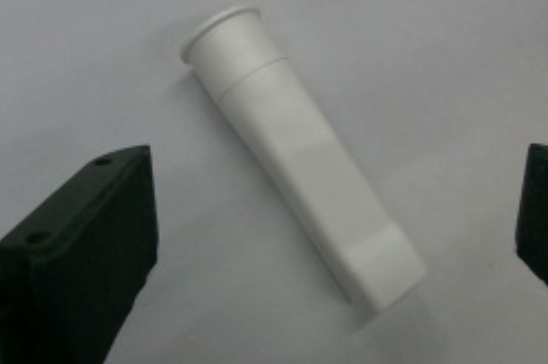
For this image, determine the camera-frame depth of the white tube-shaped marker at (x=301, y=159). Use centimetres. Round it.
approximately 13 centimetres
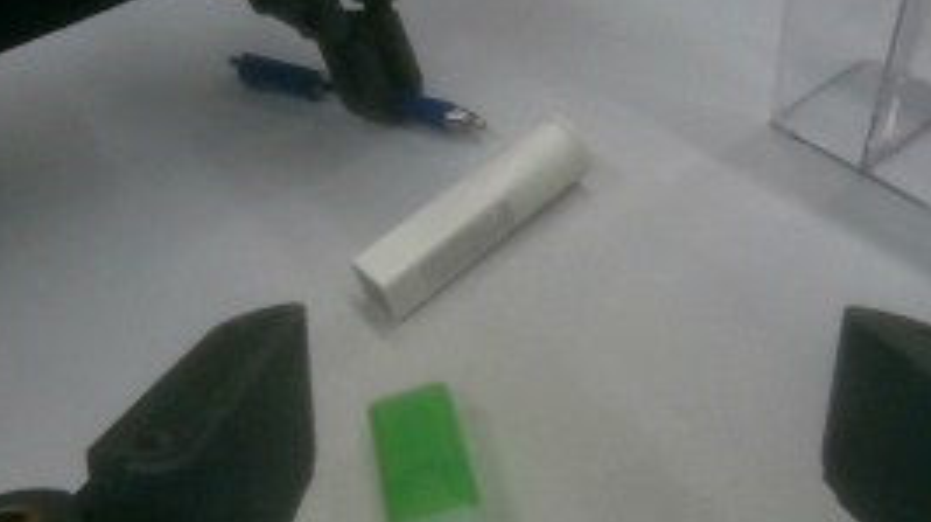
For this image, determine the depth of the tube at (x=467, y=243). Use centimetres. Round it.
approximately 25 centimetres
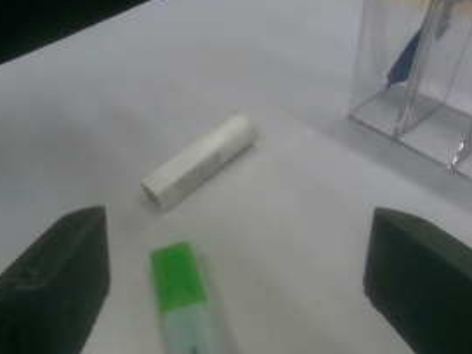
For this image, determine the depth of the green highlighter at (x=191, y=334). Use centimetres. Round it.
approximately 18 centimetres
